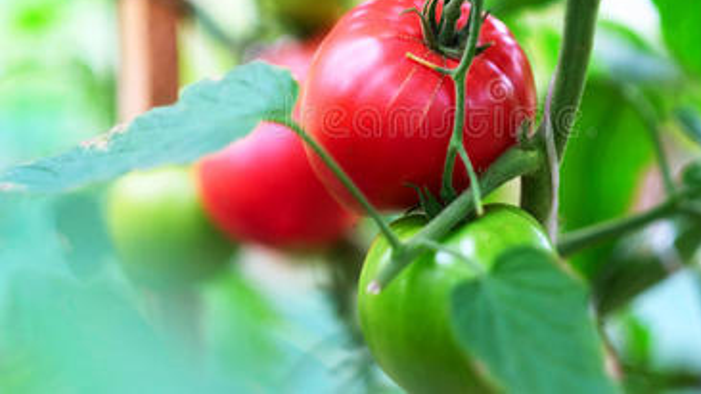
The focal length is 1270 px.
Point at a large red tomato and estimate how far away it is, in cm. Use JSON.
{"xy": [408, 102], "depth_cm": 38.2}
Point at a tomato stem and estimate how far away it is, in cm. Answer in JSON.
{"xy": [460, 209], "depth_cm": 36.6}
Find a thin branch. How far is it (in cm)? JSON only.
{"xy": [462, 85], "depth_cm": 35.9}
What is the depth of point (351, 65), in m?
0.390
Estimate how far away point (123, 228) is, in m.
0.661
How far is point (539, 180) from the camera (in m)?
0.396
